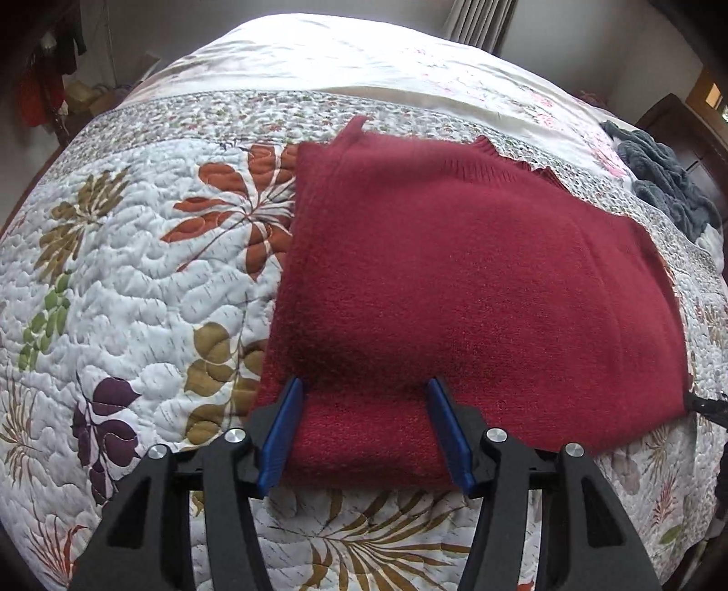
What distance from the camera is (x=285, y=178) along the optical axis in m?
0.20

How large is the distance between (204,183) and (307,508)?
0.22 m

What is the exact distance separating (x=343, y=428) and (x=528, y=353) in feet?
0.35

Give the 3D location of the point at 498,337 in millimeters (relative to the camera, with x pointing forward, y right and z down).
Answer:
(135, 71, 15)

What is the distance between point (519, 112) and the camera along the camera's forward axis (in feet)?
1.38

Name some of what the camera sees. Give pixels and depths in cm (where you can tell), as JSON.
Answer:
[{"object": "grey knitted blanket", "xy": [659, 177]}, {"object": "quilted bedspread", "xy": [136, 282], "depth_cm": 12.5}, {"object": "red sweater", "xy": [455, 282], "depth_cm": 14.7}]

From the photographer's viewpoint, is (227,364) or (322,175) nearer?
(227,364)

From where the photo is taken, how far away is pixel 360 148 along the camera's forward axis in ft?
0.62

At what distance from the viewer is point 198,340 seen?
0.413ft

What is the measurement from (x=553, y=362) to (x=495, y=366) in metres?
0.04

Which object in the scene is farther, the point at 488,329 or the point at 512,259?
the point at 512,259

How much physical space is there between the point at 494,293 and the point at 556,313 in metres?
0.05

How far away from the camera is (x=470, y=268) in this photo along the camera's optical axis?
0.15 m

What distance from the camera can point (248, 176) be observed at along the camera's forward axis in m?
0.19

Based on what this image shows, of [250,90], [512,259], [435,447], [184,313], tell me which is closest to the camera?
[435,447]

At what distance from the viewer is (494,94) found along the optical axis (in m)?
0.45

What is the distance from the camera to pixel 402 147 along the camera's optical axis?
203mm

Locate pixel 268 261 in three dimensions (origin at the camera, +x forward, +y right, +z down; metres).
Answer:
(0.161, -0.057, -0.029)
